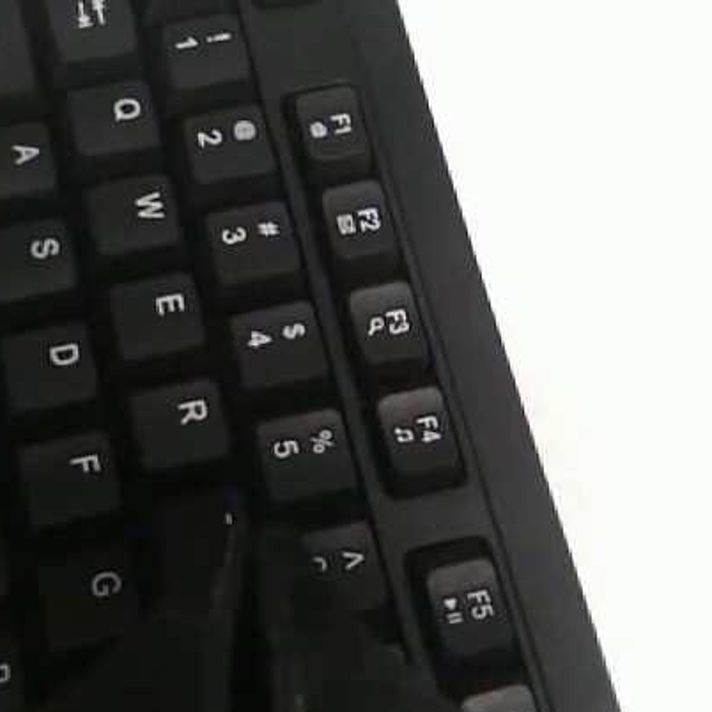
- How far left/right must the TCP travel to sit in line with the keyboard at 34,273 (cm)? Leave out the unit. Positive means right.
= -3.5
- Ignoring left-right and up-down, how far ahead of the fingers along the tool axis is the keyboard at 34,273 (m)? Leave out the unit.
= 0.044
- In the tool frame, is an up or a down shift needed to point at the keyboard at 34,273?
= up
